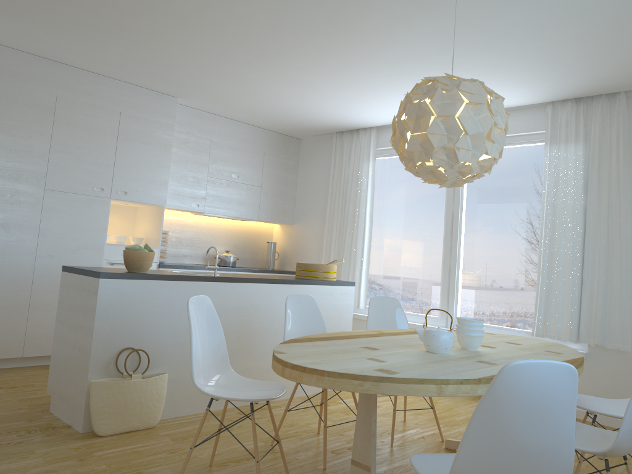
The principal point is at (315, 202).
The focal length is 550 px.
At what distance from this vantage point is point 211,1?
11.4 feet

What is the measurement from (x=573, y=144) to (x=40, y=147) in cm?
465

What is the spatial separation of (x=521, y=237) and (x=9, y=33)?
472cm

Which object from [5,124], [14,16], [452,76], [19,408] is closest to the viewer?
[452,76]

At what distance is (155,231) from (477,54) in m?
3.61

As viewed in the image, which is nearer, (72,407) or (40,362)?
(72,407)

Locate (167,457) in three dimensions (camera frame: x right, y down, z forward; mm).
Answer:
(-808, 1386, 2974)

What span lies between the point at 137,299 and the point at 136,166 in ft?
7.42

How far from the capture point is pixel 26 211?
4.70 m

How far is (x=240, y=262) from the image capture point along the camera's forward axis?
7.06 metres

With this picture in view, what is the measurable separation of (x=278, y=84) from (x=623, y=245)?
3223 mm

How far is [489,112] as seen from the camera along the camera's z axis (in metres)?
2.80

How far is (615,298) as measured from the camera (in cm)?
436

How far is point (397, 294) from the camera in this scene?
6.03 m

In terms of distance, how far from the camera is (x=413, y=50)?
4.01 meters

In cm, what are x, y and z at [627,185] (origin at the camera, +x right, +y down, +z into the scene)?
(252, -14, 441)

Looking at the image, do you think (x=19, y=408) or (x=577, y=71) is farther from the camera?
(x=577, y=71)

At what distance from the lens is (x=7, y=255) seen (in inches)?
181

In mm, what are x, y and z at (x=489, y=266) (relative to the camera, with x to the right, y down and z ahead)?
(1689, 626, 5312)

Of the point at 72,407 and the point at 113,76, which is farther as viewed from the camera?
the point at 113,76

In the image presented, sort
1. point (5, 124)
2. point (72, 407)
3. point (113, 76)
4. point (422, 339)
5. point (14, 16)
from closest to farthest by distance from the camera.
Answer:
point (422, 339), point (72, 407), point (14, 16), point (5, 124), point (113, 76)

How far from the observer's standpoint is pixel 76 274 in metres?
3.57

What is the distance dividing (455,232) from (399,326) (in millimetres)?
1830
